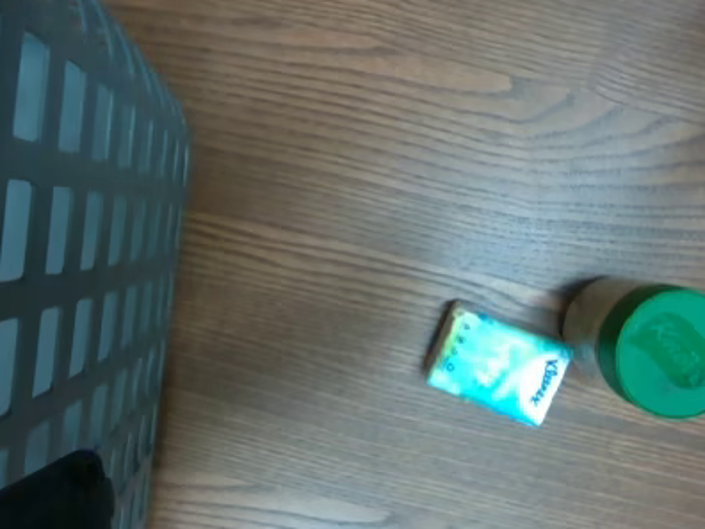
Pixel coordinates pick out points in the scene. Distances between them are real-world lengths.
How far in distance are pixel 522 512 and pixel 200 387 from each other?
222mm

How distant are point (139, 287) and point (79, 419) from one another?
7.3 cm

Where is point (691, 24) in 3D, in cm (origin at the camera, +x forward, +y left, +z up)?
(34.4, -21.0, 14.9)

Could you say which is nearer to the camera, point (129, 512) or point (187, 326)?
point (129, 512)

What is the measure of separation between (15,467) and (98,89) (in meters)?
0.117

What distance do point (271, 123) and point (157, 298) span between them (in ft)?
0.415

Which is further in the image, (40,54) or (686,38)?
(686,38)

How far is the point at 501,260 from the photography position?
1.168 feet

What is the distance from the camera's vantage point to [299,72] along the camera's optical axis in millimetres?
357

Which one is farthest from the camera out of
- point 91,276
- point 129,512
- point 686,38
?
point 686,38

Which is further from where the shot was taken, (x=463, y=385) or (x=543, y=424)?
(x=543, y=424)

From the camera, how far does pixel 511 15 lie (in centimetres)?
34.9

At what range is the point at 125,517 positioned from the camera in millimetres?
297

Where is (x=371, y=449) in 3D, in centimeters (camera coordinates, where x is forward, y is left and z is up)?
(36.5, -1.3, -11.8)

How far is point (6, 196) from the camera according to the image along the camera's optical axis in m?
0.142

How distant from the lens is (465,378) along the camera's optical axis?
0.331 meters

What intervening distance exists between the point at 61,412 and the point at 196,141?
0.208 m

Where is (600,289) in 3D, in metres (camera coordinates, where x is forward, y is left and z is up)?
(0.326, -0.145, -0.015)

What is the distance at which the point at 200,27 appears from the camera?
359 millimetres

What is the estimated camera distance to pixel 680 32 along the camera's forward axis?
13.56 inches

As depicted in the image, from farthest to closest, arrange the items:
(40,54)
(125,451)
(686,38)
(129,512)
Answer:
(686,38), (129,512), (125,451), (40,54)

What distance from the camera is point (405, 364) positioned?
0.362 meters

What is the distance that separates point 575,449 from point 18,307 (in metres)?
0.325
